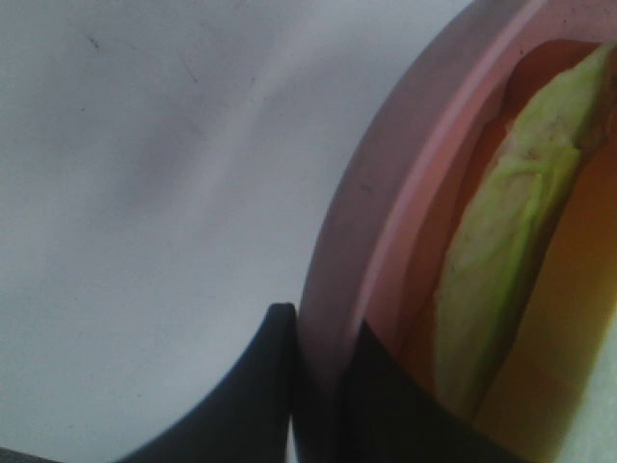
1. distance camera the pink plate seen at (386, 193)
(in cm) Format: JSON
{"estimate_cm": 8.2}
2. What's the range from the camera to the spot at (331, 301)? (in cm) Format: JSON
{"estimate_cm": 8.7}
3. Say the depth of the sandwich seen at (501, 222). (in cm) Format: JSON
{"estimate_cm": 11.7}
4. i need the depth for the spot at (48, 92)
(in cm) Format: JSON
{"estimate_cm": 19.4}
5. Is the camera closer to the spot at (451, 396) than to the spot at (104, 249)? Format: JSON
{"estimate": true}
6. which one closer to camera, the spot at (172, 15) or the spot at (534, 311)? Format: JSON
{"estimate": "spot at (534, 311)"}
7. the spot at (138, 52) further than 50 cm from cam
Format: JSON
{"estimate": false}
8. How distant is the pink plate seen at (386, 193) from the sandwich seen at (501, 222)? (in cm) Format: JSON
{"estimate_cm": 4.9}
